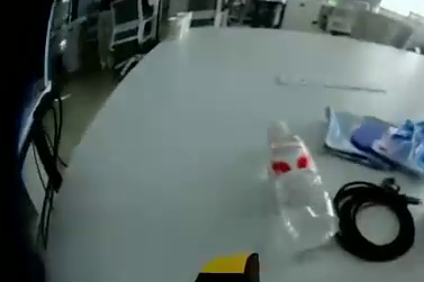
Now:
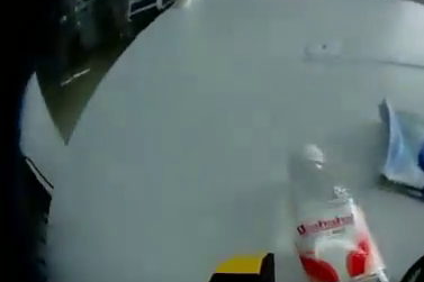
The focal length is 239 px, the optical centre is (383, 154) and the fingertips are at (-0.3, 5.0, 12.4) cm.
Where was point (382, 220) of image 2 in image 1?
[324, 168]
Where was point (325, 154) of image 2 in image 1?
[289, 128]
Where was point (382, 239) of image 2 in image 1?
[323, 174]
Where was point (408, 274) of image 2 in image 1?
[340, 195]
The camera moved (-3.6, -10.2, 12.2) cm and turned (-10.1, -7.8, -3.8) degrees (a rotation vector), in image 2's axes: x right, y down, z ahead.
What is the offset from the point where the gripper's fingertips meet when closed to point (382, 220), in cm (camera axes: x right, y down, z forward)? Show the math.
In image 1: (324, 168)
Lens distortion: small
Without the rotation = (324, 168) rotated by (10.1, 7.8, 3.8) degrees = (358, 123)
Disparity in y = 123 - 220 = -97 px
Pixels from centre = 123 - 154 = -31 px
Depth = (focal length * move down - pixels from centre * move ahead) / disparity = (239 * (-10.2) - (-31) * 12.2) / (-97) = (-2437.8 - (-378.2)) / (-97) = -2059.6 / (-97) = 21.2 cm
Right of the camera: about 0.0 cm
Down from the camera: about 6.1 cm
Offset = (right, down, depth) - fingertips = (0.0, 6.1, 21.2) - (-0.3, 5.0, 12.4) = (0.3, 1.1, 8.8) cm
Between the fingers? no
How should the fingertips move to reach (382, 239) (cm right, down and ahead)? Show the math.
In image 1: (323, 174)
Lens distortion: small
Without the rotation = (323, 174) rotated by (10.1, 7.8, 3.8) degrees = (357, 129)
Disparity in y = 129 - 239 = -110 px
Pixels from centre = 129 - 154 = -25 px
Depth = (focal length * move down - pixels from centre * move ahead) / disparity = (239 * (-10.2) - (-25) * 12.2) / (-110) = (-2437.8 - (-305)) / (-110) = -2132.8 / (-110) = 19.4 cm
Right of the camera: about 0.0 cm
Down from the camera: about 7.3 cm
Offset = (right, down, depth) - fingertips = (0.0, 7.3, 19.4) - (-0.3, 5.0, 12.4) = (0.3, 2.3, 7.0) cm
Between the fingers? no
